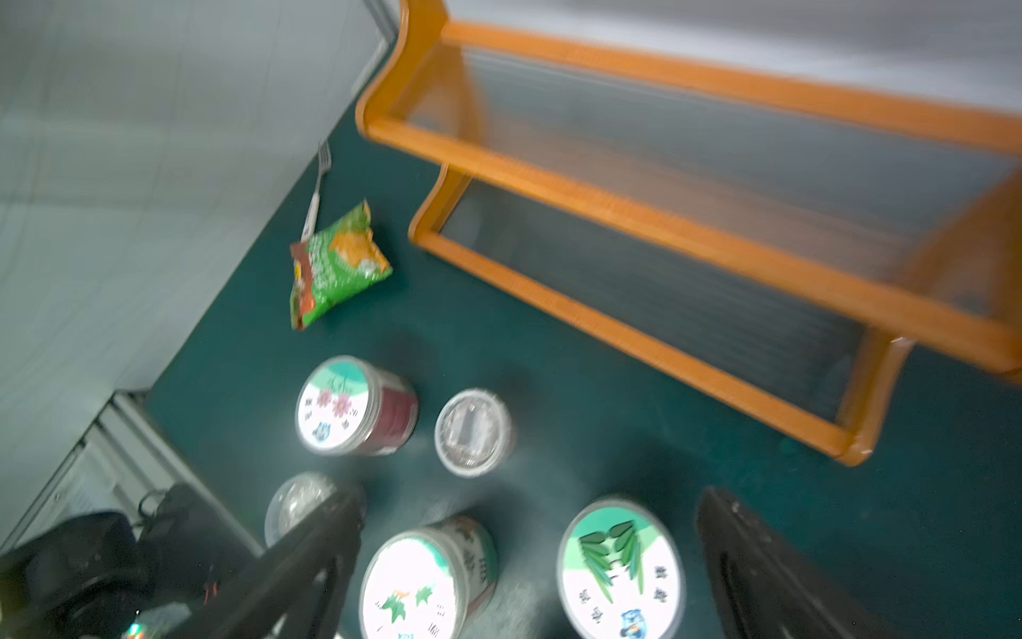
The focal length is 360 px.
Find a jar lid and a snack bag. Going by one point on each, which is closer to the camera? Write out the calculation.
Jar lid: pixel (619, 564), depth ≈ 24.6 cm
Snack bag: pixel (338, 262), depth ≈ 46.5 cm
Depths: 24.6 < 46.5
Closer to the camera: jar lid
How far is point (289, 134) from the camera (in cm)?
59.5
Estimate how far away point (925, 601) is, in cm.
26.5
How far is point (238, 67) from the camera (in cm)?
51.7
